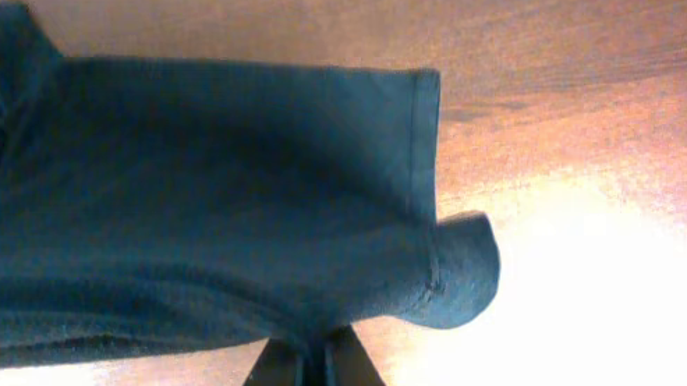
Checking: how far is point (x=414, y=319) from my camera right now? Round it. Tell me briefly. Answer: From where the picture was taken, point (x=414, y=319) is about 45 centimeters away.
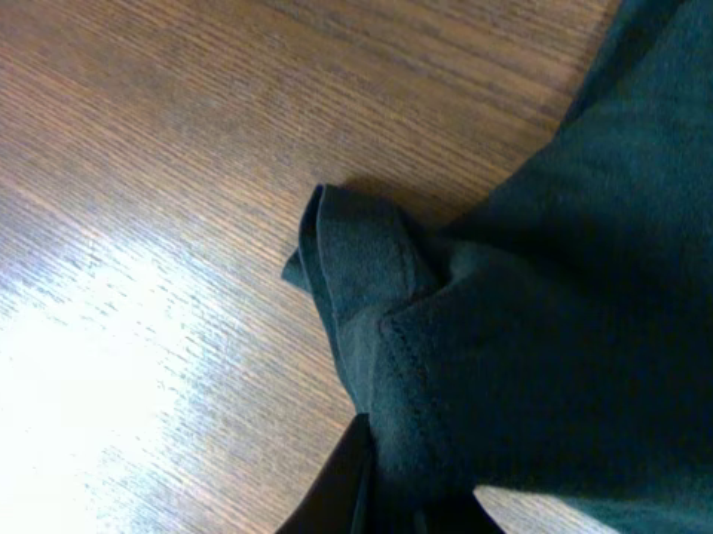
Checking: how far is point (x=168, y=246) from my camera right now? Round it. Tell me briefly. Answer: From where the picture was taken, point (x=168, y=246) is about 19 centimeters away.
